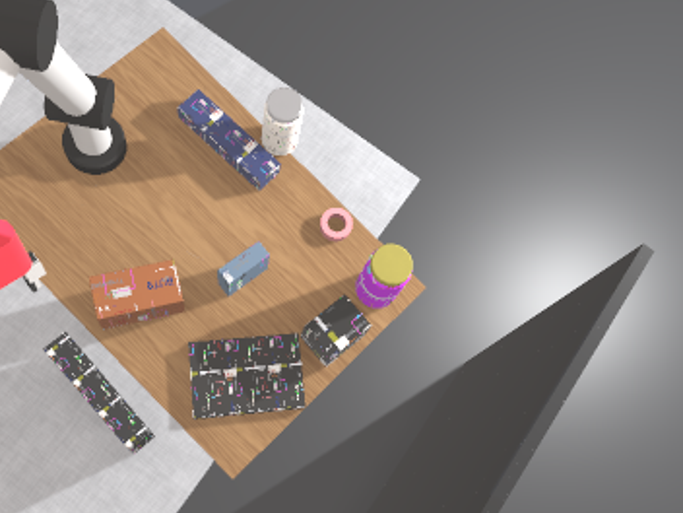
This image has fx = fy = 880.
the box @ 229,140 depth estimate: 4.8 ft.
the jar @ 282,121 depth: 4.5 ft.
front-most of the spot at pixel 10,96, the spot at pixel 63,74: The spot at pixel 63,74.
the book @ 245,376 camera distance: 4.5 ft.
